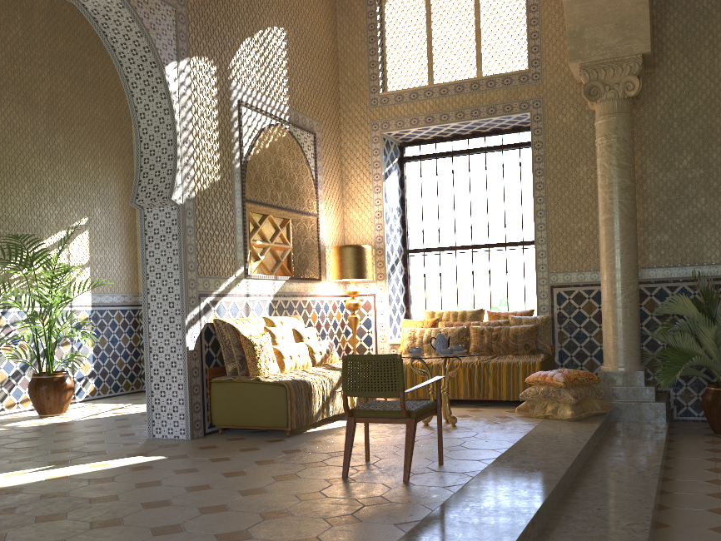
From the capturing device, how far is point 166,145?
9.92 meters

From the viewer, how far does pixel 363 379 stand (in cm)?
709

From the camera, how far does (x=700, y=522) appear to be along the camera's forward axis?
6.39 metres

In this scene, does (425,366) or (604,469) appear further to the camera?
(425,366)

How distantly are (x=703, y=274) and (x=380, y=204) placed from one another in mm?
5845

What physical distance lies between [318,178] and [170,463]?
670 cm

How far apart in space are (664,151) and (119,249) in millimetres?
10957

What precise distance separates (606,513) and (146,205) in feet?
22.7

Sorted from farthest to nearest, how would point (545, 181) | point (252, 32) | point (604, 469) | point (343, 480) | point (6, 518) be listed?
point (545, 181), point (252, 32), point (604, 469), point (343, 480), point (6, 518)

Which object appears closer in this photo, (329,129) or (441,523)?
(441,523)

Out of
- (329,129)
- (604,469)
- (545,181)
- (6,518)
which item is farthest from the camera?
(329,129)

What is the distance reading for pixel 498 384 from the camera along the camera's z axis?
11675 millimetres

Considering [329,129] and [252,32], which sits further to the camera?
[329,129]

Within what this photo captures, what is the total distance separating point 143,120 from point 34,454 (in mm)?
4521

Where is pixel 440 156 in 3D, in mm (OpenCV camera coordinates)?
(1570, -2232, 14670)

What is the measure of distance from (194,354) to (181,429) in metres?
0.99

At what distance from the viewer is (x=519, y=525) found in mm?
5326

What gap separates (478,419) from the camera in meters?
10.5

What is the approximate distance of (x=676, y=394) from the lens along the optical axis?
38.7 ft

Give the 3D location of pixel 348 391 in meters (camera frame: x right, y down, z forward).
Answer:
(-0.12, 1.18, 7.15)

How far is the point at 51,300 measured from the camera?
12515mm

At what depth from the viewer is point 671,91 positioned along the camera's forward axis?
1205 cm

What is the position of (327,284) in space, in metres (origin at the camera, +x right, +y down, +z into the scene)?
(-0.60, 0.26, 13.60)
